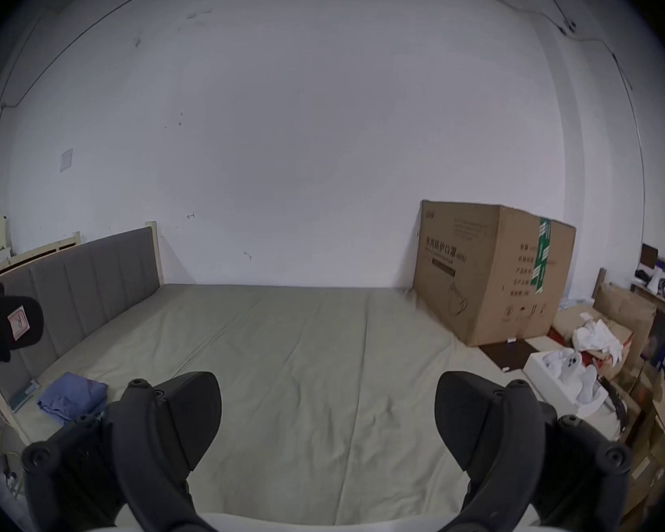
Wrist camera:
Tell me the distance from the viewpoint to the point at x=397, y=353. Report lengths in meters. around 0.666 meters
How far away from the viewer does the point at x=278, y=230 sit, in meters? around 1.137 meters
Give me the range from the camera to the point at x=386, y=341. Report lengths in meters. around 0.737 meters
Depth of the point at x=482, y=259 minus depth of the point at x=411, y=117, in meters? around -0.335 meters
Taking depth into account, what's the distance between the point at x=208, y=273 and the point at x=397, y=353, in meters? around 1.071 meters
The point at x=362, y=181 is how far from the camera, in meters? around 1.096 meters
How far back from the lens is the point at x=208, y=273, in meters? around 1.171 meters
